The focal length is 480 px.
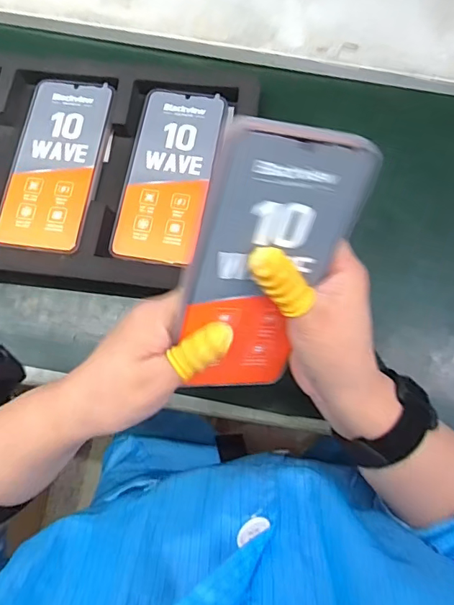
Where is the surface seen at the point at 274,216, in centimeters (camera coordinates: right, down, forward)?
(2.4, -4.5, 23.6)

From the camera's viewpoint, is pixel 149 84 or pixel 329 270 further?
pixel 149 84

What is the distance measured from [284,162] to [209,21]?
33.9cm

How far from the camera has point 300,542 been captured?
0.272m

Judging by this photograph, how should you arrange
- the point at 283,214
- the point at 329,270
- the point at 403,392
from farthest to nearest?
the point at 403,392 → the point at 329,270 → the point at 283,214

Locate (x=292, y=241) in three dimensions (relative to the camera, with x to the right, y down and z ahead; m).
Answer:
(0.035, -0.034, 0.249)

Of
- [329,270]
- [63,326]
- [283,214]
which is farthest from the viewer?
[63,326]

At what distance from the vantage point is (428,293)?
419 mm

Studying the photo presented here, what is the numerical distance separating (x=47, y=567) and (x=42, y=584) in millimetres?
10

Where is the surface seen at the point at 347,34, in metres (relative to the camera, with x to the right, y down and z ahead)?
(0.124, -0.276, 0.458)

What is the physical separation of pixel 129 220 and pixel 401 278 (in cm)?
24.9

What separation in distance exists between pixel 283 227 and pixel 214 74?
10.87 inches

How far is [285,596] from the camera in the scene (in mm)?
248

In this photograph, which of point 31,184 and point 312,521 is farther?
point 31,184

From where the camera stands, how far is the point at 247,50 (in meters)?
0.459

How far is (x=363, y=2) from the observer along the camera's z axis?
46.8cm

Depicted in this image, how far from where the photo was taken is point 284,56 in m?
0.457

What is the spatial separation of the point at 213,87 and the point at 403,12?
0.725ft

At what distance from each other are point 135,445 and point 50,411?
33.3 cm

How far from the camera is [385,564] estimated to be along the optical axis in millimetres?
240

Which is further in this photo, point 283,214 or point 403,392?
point 403,392

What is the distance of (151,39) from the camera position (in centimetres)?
46.3

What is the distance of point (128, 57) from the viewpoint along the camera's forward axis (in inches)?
17.81
